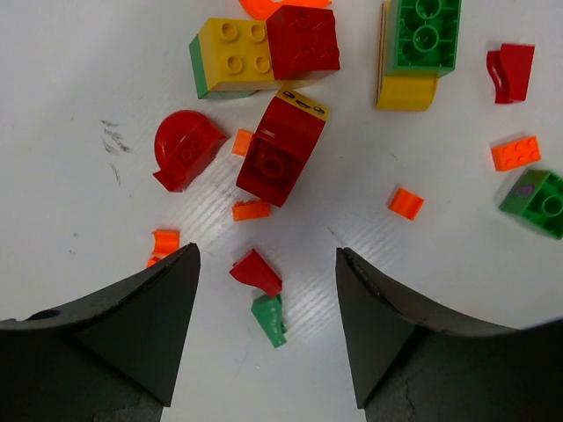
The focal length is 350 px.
[request] Asked to hand over the left-hand one of the two as seen in the picture, which would you give, the red lego at <188, 141> or the orange brick at <515, 154>?
[reply] The red lego
[request] Would the green brick at <423, 28> survive a crop that discards the left half of the image?
[reply] Yes
[request] If this image had been mistakenly mirrored left-to-right, on which side of the green brick at <423, 28> would the red lego at <188, 141> appear, left or right?
[reply] Right
[request] If the camera had to dodge the orange brick at <515, 154>, which way should it dodge, right or left?
[reply] Left
